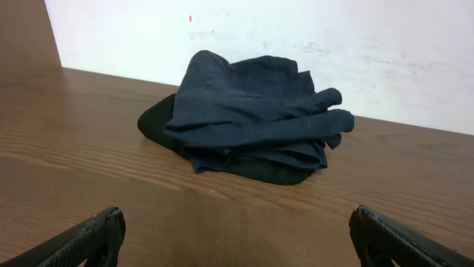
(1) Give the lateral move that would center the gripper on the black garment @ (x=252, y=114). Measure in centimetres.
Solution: 1.9 centimeters right
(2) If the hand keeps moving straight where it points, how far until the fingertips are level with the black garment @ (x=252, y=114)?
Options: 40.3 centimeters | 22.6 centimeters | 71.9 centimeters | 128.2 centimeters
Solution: 22.6 centimeters
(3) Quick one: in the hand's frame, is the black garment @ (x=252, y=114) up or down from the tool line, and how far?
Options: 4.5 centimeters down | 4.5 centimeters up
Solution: 4.5 centimeters down
